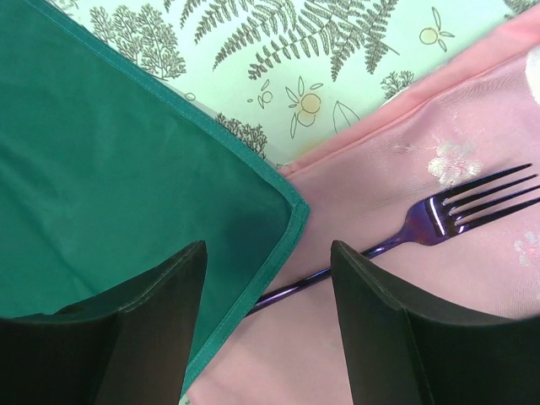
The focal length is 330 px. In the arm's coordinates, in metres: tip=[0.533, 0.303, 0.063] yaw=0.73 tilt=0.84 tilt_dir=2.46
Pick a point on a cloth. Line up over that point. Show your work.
Cloth: at (464, 124)
Going straight down, the gripper lands at: (275, 241)
Offset right in the picture ≈ 0.091 m
Offset up in the picture ≈ 0.058 m
Picture right, in the arm's axes = (cos(yaw), sin(yaw)) = (cos(0.73), sin(0.73)) = (0.745, 0.667)
Picture up, in the arm's axes = (-sin(yaw), cos(yaw)) = (-0.667, 0.745)
Move = offset right · picture right + offset up · picture up = 0.091 · (0.745, 0.667) + 0.058 · (-0.667, 0.745) = (0.029, 0.104) m
Goal = tip + move = (0.533, 0.303) + (0.029, 0.104) = (0.562, 0.407) m
Distance to move = √(0.029² + 0.104²) = 0.108 m
Lined up before the move (within 0.02 m)? 0.108 ≥ 0.02, so no
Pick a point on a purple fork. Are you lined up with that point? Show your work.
Purple fork: at (434, 221)
Going straight down, the gripper lands at: (275, 241)
Offset right in the picture ≈ 0.080 m
Offset up in the picture ≈ 0.012 m
Picture right, in the arm's axes = (cos(yaw), sin(yaw)) = (cos(0.73), sin(0.73)) = (0.745, 0.667)
Picture up, in the arm's axes = (-sin(yaw), cos(yaw)) = (-0.667, 0.745)
Move = offset right · picture right + offset up · picture up = 0.080 · (0.745, 0.667) + 0.012 · (-0.667, 0.745) = (0.052, 0.062) m
Goal = tip + move = (0.533, 0.303) + (0.052, 0.062) = (0.585, 0.365) m
Distance to move = √(0.052² + 0.062²) = 0.081 m
Lined up (within 0.02 m)? 0.081 ≥ 0.02, so no
